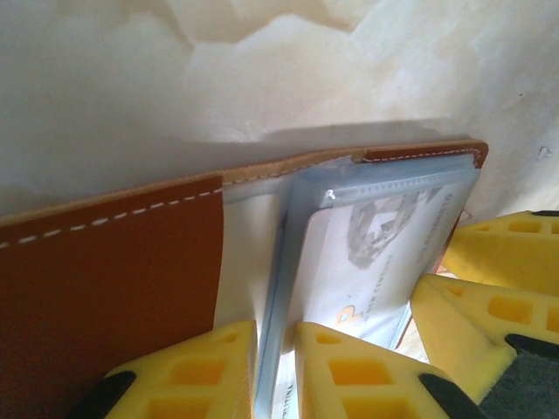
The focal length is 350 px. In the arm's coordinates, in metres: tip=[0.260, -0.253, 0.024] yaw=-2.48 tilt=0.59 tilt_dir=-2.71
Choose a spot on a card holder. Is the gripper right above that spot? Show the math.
Card holder: at (115, 277)
Going straight down, the gripper lands at: (276, 337)
Error right in the picture ~ -0.033 m
Error up in the picture ~ 0.038 m
Picture right, in the arm's axes = (cos(yaw), sin(yaw)) = (cos(-2.48), sin(-2.48)) = (-0.789, -0.614)
Picture up, in the arm's axes = (-sin(yaw), cos(yaw)) = (0.614, -0.789)
Move = error right * picture right + error up * picture up = -0.033 * (-0.789, -0.614) + 0.038 * (0.614, -0.789) = (0.049, -0.010) m
New position = tip + move = (0.260, -0.253) + (0.049, -0.010) = (0.309, -0.263) m
Length of the move = sqrt(0.049**2 + (-0.010)**2) = 0.050 m
Lined up (within 0.02 m)? 0.050 >= 0.02, so no
